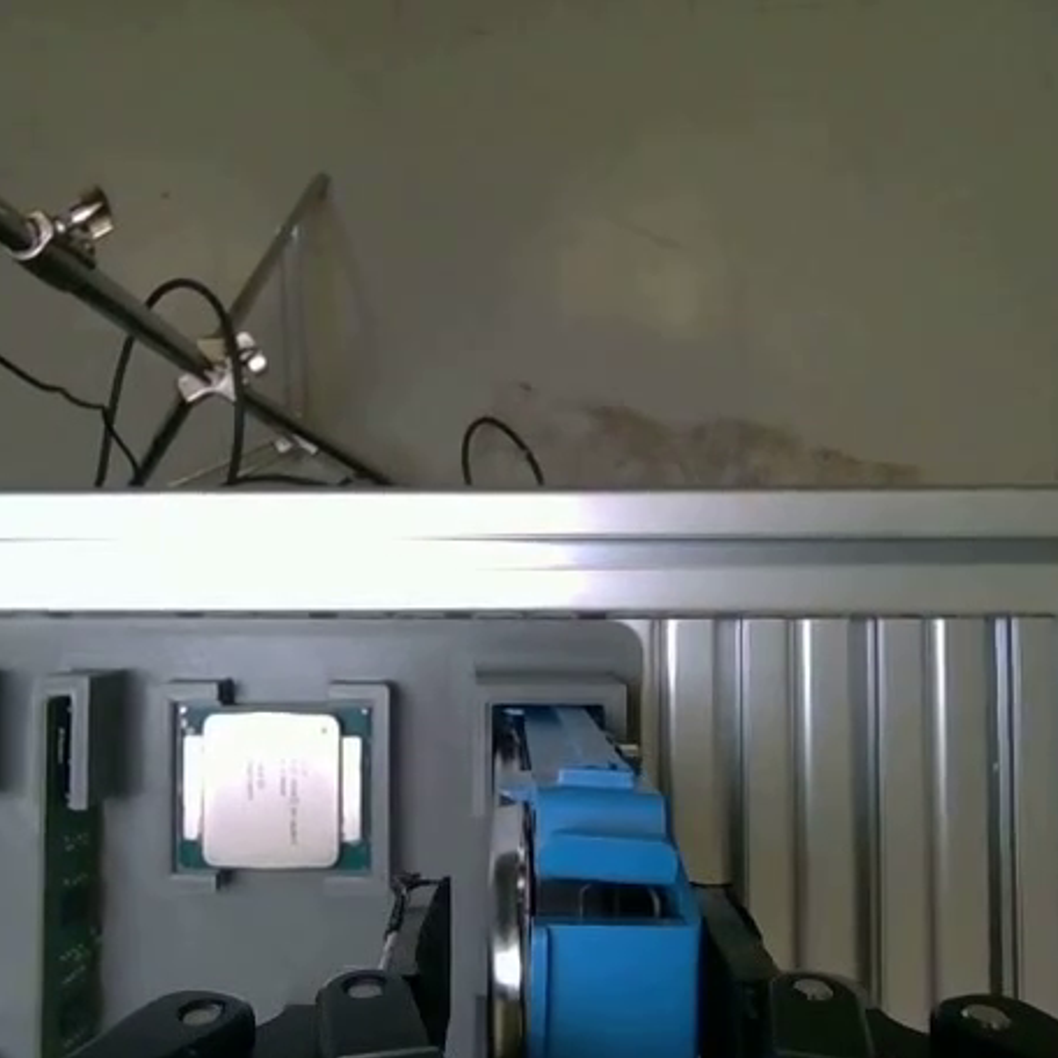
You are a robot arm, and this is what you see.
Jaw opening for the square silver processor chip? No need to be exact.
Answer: 5cm
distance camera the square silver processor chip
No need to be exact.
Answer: 25cm
